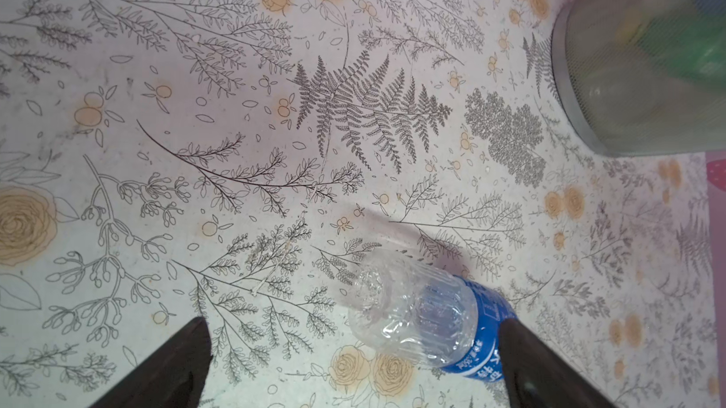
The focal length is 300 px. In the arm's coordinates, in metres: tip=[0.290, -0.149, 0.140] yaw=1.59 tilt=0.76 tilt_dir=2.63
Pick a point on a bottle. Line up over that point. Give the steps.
Bottle: at (425, 318)
Where the gripper would land: (279, 267)
Error right in the image ~ 0.084 m
Error up in the image ~ -0.029 m
Image right, in the arm's axes = (cos(yaw), sin(yaw)) = (cos(1.59), sin(1.59)) = (-0.019, 1.000)
Image up, in the arm's axes = (-sin(yaw), cos(yaw)) = (-1.000, -0.019)
Move = error right * image right + error up * image up = 0.084 * (-0.019, 1.000) + (-0.029) * (-1.000, -0.019) = (0.027, 0.085) m
New position = tip + move = (0.290, -0.149) + (0.027, 0.085) = (0.317, -0.064) m
Distance to move = sqrt(0.027**2 + 0.085**2) = 0.089 m
Already lined up (within 0.02 m)? 0.089 >= 0.02, so no
